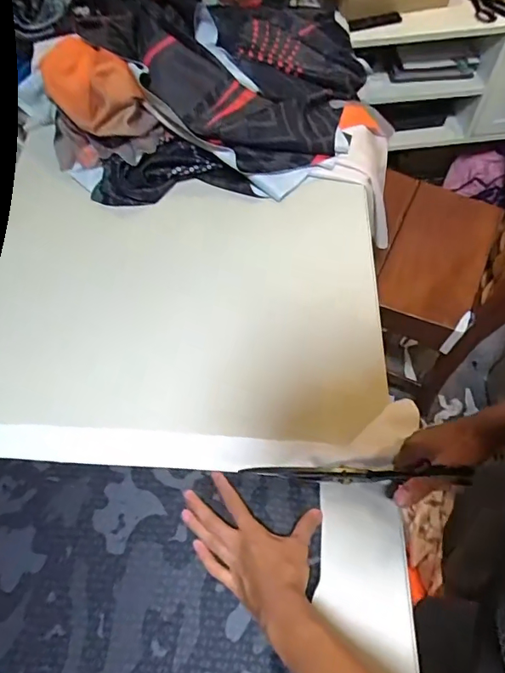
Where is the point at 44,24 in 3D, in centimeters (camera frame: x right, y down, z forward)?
(-44.9, -67.5, 102.5)

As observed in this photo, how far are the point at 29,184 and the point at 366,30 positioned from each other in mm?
882

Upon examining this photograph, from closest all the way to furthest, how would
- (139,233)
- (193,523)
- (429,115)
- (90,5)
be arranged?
1. (193,523)
2. (139,233)
3. (90,5)
4. (429,115)

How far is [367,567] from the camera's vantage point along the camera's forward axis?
0.501 m

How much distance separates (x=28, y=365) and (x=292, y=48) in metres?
0.685

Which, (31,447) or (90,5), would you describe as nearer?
(31,447)

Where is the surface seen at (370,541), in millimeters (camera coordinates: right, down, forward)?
(127, 222, 513)

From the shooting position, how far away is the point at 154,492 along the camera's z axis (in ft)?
1.798

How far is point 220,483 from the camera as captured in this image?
0.538 metres

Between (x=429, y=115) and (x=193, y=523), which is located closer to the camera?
(x=193, y=523)

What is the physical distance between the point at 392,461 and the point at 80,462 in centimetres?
36.8

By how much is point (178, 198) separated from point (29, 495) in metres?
0.489

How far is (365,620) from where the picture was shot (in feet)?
1.553

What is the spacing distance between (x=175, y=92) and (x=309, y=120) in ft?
0.719

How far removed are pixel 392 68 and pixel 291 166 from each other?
0.718m

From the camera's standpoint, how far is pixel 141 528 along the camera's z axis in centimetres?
53.2

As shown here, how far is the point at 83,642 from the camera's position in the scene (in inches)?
18.79

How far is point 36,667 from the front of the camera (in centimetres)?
46.8

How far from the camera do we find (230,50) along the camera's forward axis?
0.767 meters

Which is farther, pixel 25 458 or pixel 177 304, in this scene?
pixel 177 304

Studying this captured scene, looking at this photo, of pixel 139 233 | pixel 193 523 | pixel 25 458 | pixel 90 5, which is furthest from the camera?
pixel 90 5

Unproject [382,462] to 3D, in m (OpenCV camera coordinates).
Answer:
(0.150, 0.146, 0.550)

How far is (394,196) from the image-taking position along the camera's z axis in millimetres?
1098
